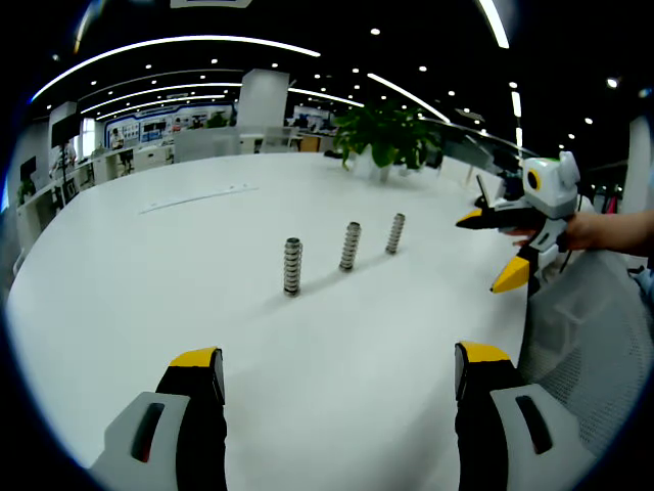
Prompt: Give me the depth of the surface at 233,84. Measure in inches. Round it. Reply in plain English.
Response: Measured from the camera, the surface at 233,84 is 174 in away.

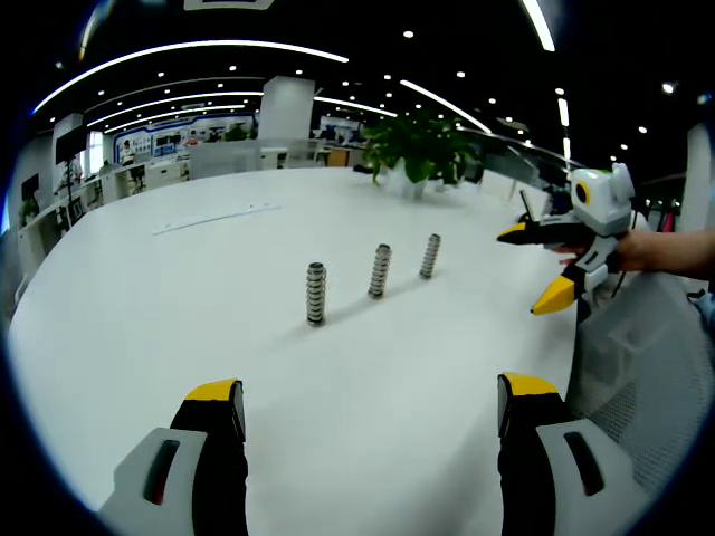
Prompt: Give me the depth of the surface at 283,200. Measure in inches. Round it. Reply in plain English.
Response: Measured from the camera, the surface at 283,200 is 21 in away.

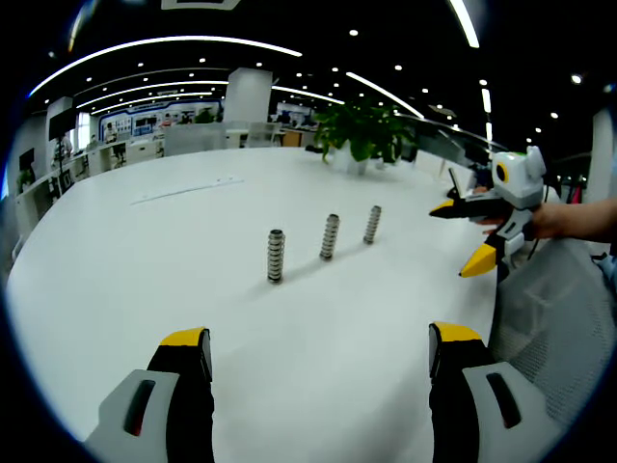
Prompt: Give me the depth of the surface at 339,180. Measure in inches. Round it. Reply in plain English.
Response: Measured from the camera, the surface at 339,180 is 24 in away.

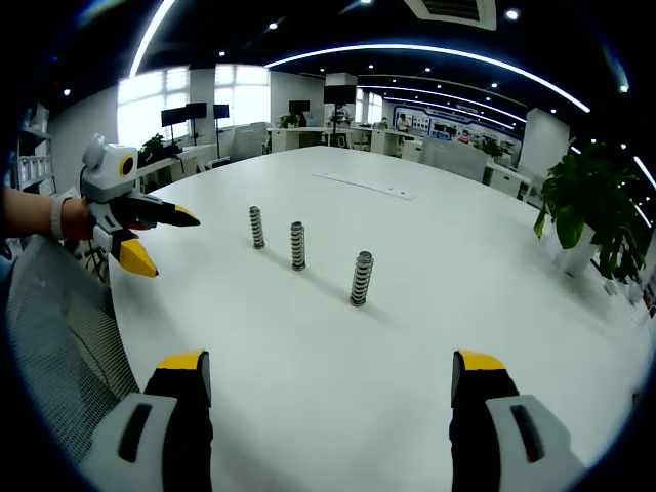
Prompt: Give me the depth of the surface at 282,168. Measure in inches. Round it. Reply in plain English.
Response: Measured from the camera, the surface at 282,168 is 27 in away.

